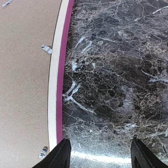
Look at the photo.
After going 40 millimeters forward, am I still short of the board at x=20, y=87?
yep

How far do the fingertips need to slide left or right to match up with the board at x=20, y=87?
It comes to 14.7 centimeters left.

